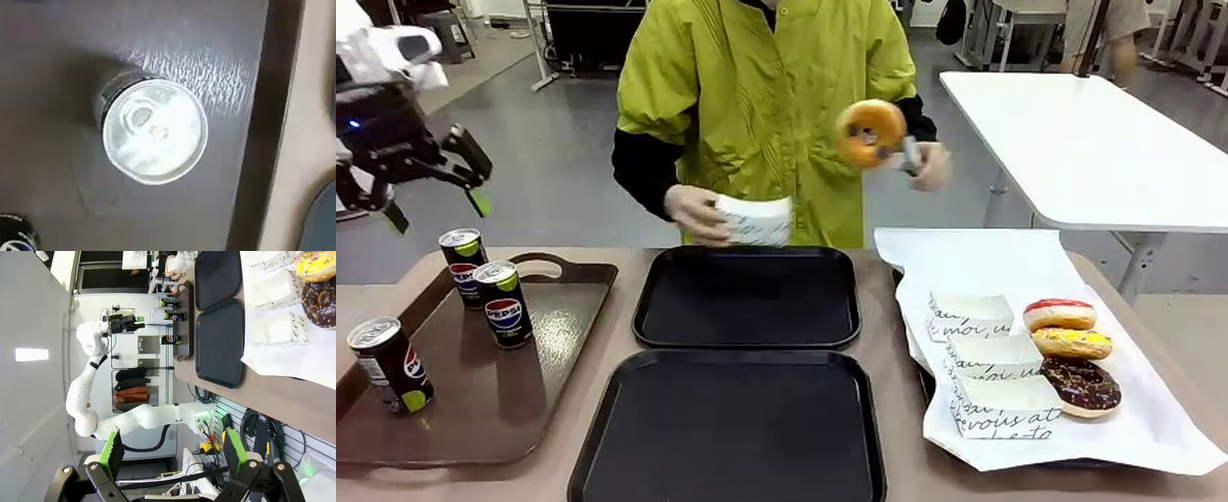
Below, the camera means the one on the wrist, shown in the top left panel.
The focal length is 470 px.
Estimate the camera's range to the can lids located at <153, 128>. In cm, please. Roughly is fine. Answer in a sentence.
The estimated depth of the can lids located at <153, 128> from the camera is 22 centimeters.
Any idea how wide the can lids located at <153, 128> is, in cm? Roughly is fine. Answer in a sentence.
The can lids located at <153, 128> measures 5 centimeters across.
